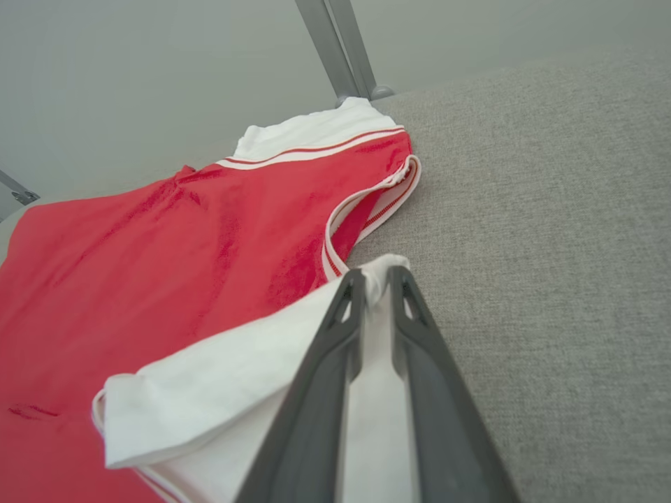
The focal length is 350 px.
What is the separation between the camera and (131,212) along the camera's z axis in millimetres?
310

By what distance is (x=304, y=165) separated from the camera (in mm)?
249

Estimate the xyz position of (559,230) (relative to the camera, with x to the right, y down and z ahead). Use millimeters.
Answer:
(105, -10, 152)

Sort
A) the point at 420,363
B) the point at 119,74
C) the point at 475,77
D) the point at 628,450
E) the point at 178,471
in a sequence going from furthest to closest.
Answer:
1. the point at 119,74
2. the point at 475,77
3. the point at 178,471
4. the point at 628,450
5. the point at 420,363

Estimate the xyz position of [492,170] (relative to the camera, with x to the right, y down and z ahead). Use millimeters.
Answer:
(90, -47, 191)

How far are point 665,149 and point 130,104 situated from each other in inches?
32.87

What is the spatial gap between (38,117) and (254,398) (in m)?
0.978

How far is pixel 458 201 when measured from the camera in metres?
0.185

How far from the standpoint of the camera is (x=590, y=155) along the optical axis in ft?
0.560

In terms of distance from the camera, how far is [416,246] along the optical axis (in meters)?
0.177

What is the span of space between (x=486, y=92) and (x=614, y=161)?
115 millimetres

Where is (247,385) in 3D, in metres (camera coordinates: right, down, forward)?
(-0.030, 0.047, 0.122)

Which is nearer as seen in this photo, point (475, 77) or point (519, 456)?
point (519, 456)

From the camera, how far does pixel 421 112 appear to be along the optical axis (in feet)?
0.857

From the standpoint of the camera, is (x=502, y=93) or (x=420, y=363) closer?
(x=420, y=363)

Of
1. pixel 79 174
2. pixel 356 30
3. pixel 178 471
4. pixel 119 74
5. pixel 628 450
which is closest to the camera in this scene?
pixel 628 450

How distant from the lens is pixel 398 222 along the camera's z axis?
19.2 cm

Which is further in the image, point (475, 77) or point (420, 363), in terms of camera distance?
point (475, 77)

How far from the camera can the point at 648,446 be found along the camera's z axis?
0.323 ft

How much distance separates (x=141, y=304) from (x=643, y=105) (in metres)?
0.326

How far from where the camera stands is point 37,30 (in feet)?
2.010
